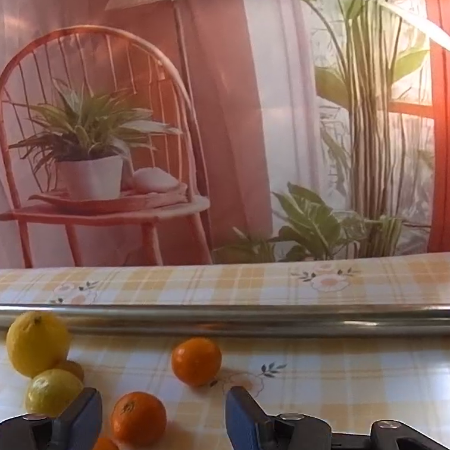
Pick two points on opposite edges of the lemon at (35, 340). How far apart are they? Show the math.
True size ≈ 5.5 cm
Edges: (7, 354), (66, 327)
Size in the image = √((66 - 7)² + (354 - 327)²) = 65 px
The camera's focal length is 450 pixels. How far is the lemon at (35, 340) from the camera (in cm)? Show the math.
Distance = focal length × true size / size in the image = 450 × 5.5 / 65 = 38.1 cm
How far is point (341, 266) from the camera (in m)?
0.45
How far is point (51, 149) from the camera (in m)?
0.81
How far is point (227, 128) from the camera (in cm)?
69.9
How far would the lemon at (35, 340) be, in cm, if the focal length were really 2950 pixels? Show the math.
Distance = focal length × true size / size in the image = 2950 × 5.5 / 65 = 249.6 cm
